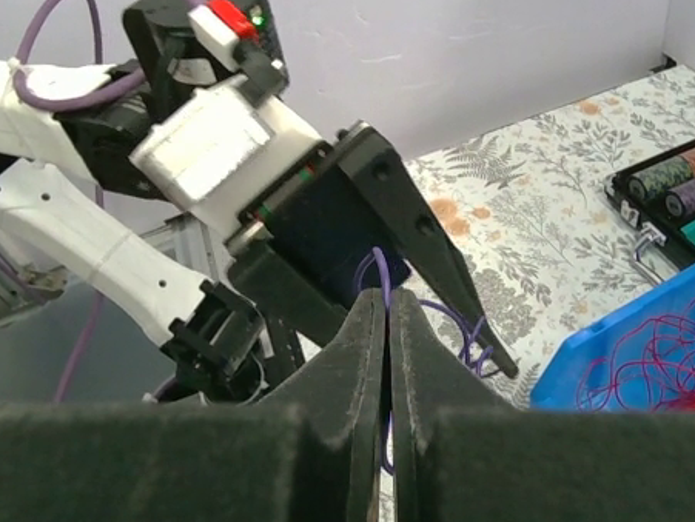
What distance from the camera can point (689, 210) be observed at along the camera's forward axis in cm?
66.5

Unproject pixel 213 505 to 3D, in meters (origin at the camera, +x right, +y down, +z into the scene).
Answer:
(-0.007, 0.012, 0.032)

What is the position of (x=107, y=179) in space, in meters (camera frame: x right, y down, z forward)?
(-0.146, -0.050, 0.379)

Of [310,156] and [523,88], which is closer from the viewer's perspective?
[310,156]

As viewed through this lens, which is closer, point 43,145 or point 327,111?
point 43,145

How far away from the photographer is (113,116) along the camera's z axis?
34.7 centimetres

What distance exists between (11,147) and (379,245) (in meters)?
0.307

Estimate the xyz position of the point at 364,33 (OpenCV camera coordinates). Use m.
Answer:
(0.023, -0.300, 0.780)

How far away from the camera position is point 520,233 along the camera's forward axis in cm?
74.1

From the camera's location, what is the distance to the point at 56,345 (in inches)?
30.78

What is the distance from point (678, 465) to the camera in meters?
0.031

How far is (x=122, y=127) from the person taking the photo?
0.337 metres

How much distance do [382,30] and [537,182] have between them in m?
0.290

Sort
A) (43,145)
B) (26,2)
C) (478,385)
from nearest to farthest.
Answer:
(478,385)
(43,145)
(26,2)

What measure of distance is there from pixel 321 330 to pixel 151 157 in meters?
0.102

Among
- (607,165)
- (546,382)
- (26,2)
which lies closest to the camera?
(546,382)

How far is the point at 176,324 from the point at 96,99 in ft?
0.807

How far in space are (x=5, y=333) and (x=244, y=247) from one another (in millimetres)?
697

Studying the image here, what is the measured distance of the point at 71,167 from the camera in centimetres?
40.0

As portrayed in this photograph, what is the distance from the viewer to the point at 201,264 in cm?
82.8

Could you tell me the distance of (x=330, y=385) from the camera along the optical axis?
8.7 centimetres

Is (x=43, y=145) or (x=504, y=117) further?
(x=504, y=117)

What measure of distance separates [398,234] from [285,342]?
1.562 ft
